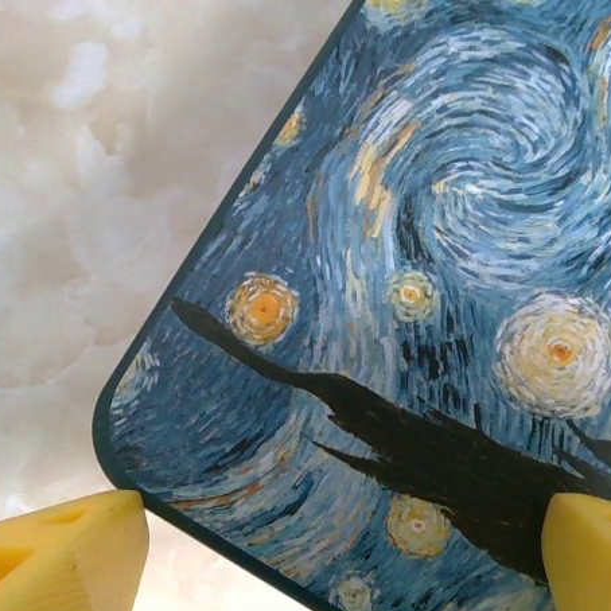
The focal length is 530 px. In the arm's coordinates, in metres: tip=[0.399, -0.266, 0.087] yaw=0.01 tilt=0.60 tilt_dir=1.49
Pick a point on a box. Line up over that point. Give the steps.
Box: at (458, 269)
Where the gripper would land: (342, 511)
Gap right in the picture ≈ 0.023 m
Gap up in the picture ≈ 0.048 m
Picture right, in the arm's axes = (cos(yaw), sin(yaw)) = (cos(0.01), sin(0.01)) = (1.000, 0.010)
Picture up, in the arm's axes = (-sin(yaw), cos(yaw)) = (-0.010, 1.000)
Move = gap right × picture right + gap up × picture up = 0.023 × (1.000, 0.010) + 0.048 × (-0.010, 1.000) = (0.023, 0.048) m
Target = tip + move = (0.399, -0.266) + (0.023, 0.048) = (0.422, -0.218) m
Length of the move = √(0.023² + 0.048²) = 0.053 m
Already lined up (within 0.02 m)? 0.053 ≥ 0.02, so no
